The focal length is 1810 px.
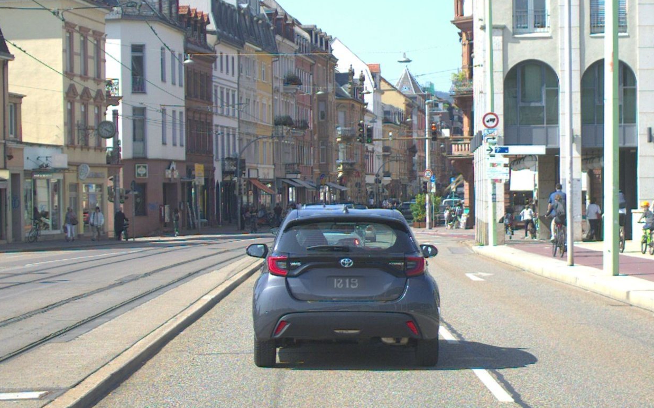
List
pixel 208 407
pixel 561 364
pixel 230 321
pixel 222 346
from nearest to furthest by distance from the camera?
pixel 208 407 → pixel 561 364 → pixel 222 346 → pixel 230 321

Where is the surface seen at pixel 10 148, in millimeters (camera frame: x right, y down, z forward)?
(-13686, -2396, 78516)

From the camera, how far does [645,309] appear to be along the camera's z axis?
26914mm

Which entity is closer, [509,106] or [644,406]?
[644,406]

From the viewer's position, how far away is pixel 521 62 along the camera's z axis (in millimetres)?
66955

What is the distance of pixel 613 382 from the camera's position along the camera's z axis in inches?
614

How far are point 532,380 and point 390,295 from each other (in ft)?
5.09

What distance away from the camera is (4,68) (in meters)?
77.8

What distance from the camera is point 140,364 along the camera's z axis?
16091 millimetres

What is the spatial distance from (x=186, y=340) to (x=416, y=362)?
3.40 metres

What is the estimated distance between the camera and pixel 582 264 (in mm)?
40467

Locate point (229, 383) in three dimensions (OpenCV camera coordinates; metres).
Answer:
(-0.82, 1.51, 15.33)

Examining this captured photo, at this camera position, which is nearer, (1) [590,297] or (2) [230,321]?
(2) [230,321]

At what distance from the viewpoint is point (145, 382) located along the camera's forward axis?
1533 cm

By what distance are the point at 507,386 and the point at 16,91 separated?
218 ft

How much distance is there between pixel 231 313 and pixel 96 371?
942 centimetres

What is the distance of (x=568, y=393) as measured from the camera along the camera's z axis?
48.0 feet

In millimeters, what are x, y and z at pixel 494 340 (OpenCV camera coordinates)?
(1867, 1514, 20185)

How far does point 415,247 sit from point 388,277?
0.38 m

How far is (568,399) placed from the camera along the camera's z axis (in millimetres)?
14236

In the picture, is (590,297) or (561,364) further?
(590,297)

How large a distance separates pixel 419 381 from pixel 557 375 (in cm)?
134

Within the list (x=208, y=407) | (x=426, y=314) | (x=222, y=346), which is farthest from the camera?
(x=222, y=346)
